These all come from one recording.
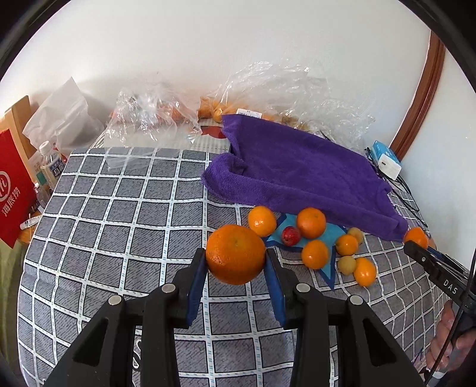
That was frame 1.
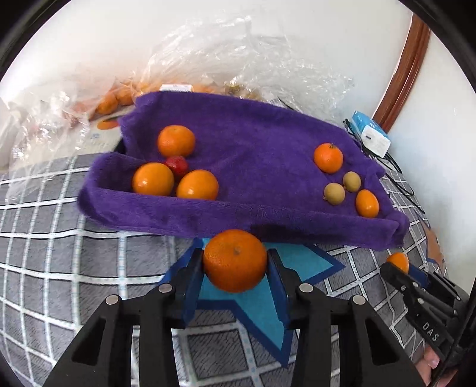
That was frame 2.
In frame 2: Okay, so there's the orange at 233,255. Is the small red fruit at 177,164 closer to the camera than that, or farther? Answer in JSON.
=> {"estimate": "farther"}
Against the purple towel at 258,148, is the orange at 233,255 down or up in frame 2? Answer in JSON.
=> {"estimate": "down"}
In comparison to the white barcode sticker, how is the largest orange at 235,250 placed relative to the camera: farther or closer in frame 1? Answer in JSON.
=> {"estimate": "closer"}
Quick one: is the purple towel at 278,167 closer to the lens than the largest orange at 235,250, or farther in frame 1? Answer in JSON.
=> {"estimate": "farther"}
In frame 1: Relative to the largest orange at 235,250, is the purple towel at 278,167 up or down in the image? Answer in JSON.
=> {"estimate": "up"}
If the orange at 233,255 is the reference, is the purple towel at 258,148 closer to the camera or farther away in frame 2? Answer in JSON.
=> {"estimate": "farther"}
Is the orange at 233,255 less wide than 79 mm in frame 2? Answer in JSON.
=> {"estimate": true}
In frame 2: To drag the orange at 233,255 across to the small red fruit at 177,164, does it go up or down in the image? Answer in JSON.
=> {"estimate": "up"}
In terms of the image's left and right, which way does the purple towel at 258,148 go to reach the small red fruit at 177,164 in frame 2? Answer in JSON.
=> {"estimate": "left"}
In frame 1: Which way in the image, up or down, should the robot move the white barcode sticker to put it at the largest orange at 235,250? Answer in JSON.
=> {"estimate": "down"}
